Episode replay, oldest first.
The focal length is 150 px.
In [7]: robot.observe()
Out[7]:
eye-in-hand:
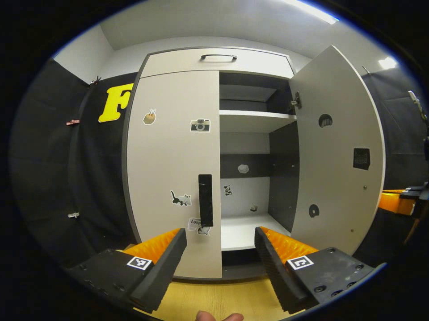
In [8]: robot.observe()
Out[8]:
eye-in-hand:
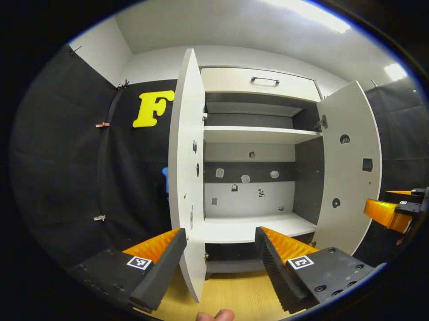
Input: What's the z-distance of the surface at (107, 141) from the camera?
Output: The surface at (107, 141) is at a depth of 78.9 cm.
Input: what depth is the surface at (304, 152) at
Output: The surface at (304, 152) sits 62.4 cm from the camera.
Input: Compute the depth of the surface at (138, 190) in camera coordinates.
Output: The surface at (138, 190) is at a depth of 78.2 cm.
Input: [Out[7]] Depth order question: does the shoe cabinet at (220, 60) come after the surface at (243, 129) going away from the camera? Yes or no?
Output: No.
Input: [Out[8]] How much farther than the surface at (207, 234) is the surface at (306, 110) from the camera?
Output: With the surface at (207, 234) set to zero depth, the surface at (306, 110) sits at 8.2 cm.
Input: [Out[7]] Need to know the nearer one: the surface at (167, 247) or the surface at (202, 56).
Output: Of the surface at (167, 247) and the surface at (202, 56), nearest the camera position is the surface at (167, 247).
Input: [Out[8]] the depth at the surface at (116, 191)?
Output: The range from the camera to the surface at (116, 191) is 76.9 cm.
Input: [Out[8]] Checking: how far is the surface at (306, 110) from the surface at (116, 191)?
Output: The surface at (306, 110) and the surface at (116, 191) sit about 123.3 cm from each other.
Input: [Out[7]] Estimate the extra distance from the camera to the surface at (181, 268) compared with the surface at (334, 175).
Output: Seen from the camera, the surface at (181, 268) lies further off than the surface at (334, 175) by about 11.7 cm.
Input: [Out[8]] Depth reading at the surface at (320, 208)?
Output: The distance between the lens and the surface at (320, 208) is 44.5 cm.
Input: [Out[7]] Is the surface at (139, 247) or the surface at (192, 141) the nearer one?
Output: Of the surface at (139, 247) and the surface at (192, 141), nearest the camera position is the surface at (139, 247).
